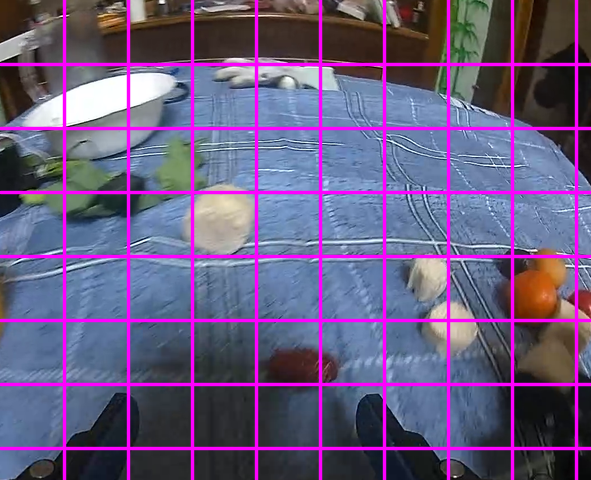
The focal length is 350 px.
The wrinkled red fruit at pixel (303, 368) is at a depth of 126 millimetres.
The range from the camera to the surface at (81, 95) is 287 millimetres.
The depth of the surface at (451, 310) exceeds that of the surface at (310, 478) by 50 millimetres.
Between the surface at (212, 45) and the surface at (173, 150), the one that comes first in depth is the surface at (173, 150).
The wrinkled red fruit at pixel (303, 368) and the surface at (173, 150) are 190 millimetres apart.
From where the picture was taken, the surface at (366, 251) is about 198 millimetres away.
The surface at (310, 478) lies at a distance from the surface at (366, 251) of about 126 millimetres.
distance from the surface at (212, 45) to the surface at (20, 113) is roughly 603 millimetres
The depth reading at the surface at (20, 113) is 730 millimetres.
